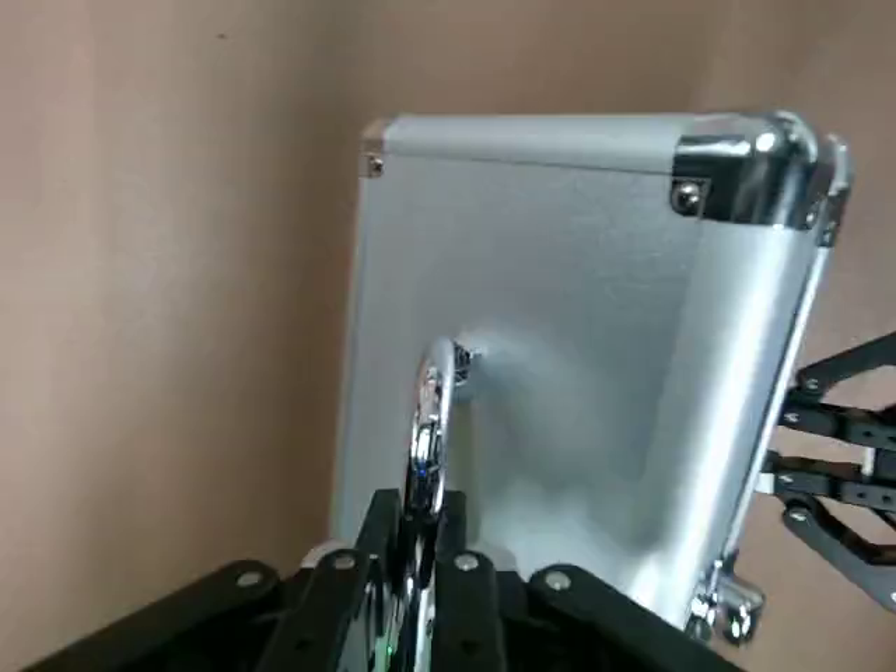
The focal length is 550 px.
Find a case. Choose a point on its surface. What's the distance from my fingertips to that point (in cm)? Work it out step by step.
Where the fingertips would meet: pixel (421, 520), depth ≈ 15.6 cm
Case: pixel (626, 265), depth ≈ 14.2 cm
Forward = object depth - fingertip depth = 14.2 - 15.6 = -1.4 cm
Right of the fingertips ≈ 5.4 cm
Down from the fingertips ≈ -7.1 cm
Straight-line distance = sqrt(forward^2 + right^2 + down^2) = sqrt((-1.4)^2 + 5.4^2 + (-7.1)^2) = 9.0 cm
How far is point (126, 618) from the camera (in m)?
0.092
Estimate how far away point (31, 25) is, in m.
0.318
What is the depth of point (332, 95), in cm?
33.6
